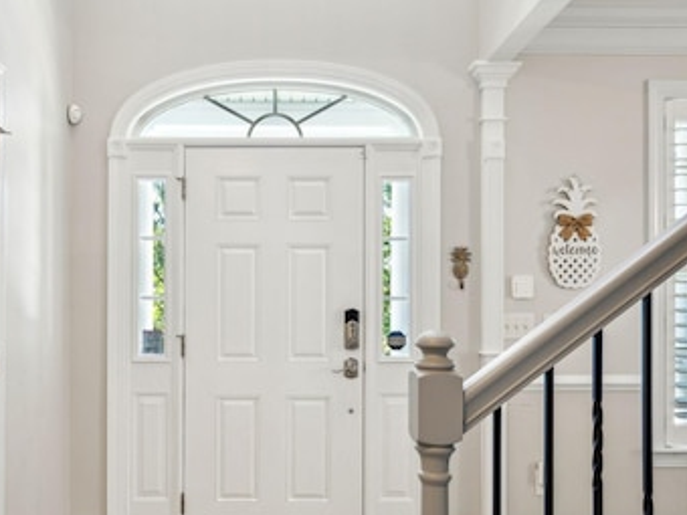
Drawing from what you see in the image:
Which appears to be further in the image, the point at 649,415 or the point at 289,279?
the point at 289,279

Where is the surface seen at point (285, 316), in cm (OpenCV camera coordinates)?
(-30, 30, 381)

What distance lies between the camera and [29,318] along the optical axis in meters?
3.05

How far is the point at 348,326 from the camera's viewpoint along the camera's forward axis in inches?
150

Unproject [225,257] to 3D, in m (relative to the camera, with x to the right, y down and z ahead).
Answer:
(-0.61, 0.00, 3.80)

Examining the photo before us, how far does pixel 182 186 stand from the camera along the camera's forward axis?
12.5 ft

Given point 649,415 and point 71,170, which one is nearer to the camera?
point 649,415

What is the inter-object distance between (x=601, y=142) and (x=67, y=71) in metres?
2.77

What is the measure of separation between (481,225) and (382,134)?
0.71 metres

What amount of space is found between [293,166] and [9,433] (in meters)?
1.91

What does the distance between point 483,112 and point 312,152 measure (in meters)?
0.90

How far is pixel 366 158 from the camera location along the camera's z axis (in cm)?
391

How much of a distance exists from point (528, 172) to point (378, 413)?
1.48m

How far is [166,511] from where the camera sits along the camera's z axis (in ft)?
12.1

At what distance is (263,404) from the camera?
12.4 ft

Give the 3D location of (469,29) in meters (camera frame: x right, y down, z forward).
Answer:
(0.64, -1.17, 4.05)

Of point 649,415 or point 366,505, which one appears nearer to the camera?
point 649,415

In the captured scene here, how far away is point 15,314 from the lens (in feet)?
9.42

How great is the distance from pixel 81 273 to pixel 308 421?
140 cm

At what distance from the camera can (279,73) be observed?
3.92 m

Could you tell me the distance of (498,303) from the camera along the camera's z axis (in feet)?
12.6
